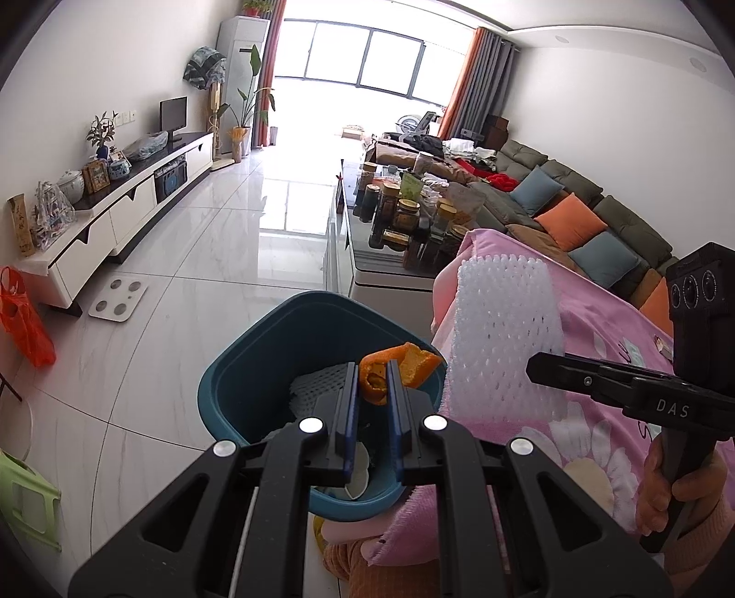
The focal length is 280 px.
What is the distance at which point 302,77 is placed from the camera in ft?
11.308

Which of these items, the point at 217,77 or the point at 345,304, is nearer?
the point at 345,304

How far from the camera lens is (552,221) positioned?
63.23 inches

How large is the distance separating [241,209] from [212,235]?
391 mm

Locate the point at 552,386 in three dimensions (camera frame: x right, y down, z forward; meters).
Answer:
(0.095, 0.048, 0.122)

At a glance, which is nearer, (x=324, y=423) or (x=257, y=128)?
(x=324, y=423)

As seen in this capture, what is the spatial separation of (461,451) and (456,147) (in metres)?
3.050

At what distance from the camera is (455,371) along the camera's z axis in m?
0.150

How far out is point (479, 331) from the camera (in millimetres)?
156

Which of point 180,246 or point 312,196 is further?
point 312,196

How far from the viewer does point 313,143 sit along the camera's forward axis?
3.512 m

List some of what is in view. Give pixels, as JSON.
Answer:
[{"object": "blue bin", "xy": [239, 368]}]

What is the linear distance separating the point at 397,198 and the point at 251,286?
0.760 metres

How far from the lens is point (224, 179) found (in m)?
2.115

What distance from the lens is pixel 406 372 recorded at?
0.410ft

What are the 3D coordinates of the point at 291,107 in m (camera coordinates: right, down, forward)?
(-1.298, -2.978, 3.616)

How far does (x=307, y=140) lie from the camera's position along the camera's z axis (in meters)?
3.590

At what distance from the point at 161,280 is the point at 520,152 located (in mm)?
3036
